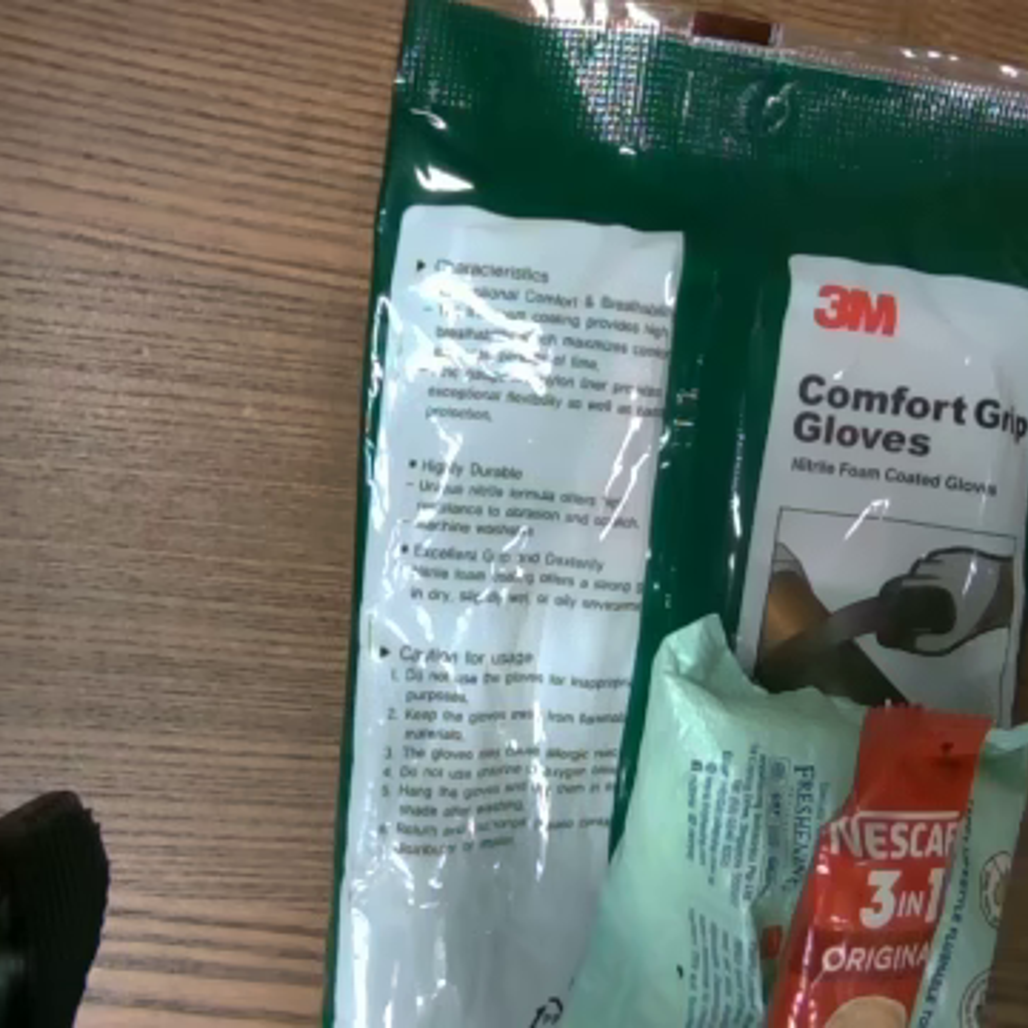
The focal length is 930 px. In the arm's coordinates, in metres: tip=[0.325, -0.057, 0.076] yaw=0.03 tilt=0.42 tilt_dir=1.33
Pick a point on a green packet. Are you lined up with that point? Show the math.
Green packet: pixel (735, 224)
Going straight down, the gripper lands at: (531, 682)
Gap right in the picture ≈ 0.037 m
Gap up in the picture ≈ 0.084 m
Picture right, in the arm's axes = (cos(yaw), sin(yaw)) = (cos(0.03), sin(0.03)) = (1.000, 0.030)
Picture up, in the arm's axes = (-sin(yaw), cos(yaw)) = (-0.030, 1.000)
Move = gap right * picture right + gap up * picture up = 0.037 * (1.000, 0.030) + 0.084 * (-0.030, 1.000) = (0.034, 0.085) m
Target = tip + move = (0.325, -0.057) + (0.034, 0.085) = (0.359, 0.028) m
Distance to move = sqrt(0.034^2 + 0.085^2) = 0.092 m
Lined up (within 0.02 m)? 0.092 >= 0.02, so no
